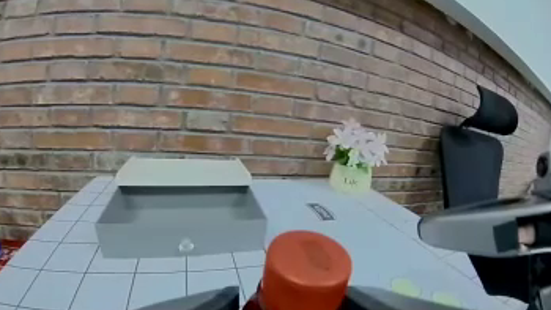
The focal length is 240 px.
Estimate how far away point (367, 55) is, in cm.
70.3
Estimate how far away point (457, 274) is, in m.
0.334
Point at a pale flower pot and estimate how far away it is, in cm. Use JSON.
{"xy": [347, 180], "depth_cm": 66.2}
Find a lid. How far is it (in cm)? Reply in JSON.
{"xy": [307, 269], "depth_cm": 7.4}
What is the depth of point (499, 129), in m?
0.800
